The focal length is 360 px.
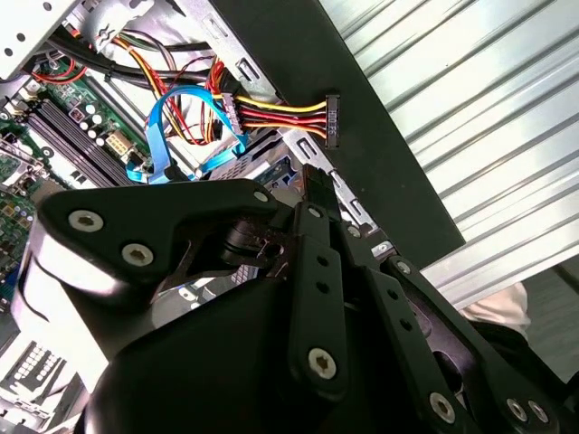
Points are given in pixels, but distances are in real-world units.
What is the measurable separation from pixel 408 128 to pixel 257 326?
0.326m

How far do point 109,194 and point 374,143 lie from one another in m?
0.132

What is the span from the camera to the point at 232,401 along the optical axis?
0.059 metres

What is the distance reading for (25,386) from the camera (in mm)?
375

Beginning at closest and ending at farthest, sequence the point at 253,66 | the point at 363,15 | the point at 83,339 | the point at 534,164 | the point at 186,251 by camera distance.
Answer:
the point at 83,339
the point at 186,251
the point at 253,66
the point at 363,15
the point at 534,164

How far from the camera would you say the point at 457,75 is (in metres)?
0.330

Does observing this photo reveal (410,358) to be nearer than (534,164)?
Yes

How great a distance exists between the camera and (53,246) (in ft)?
0.218

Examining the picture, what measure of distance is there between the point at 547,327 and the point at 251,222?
5.469 feet

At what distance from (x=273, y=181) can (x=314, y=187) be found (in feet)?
0.231

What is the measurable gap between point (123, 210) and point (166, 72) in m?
0.223

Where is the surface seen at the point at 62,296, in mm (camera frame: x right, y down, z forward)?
(-44, 16, 69)

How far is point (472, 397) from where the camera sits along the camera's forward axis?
0.293 feet

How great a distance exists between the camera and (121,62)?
0.938 feet

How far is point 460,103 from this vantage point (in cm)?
34.3

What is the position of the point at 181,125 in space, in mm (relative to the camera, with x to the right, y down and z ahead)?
(-81, -68, 271)

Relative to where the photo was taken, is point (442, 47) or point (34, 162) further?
point (34, 162)

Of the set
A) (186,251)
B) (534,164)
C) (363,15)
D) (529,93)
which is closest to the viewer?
(186,251)

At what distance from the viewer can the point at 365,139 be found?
0.177 m

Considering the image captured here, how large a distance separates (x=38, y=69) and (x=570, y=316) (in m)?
1.713

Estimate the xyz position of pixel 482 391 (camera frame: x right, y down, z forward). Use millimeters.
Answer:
(47, 43, 86)

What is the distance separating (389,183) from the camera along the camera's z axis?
0.190 meters
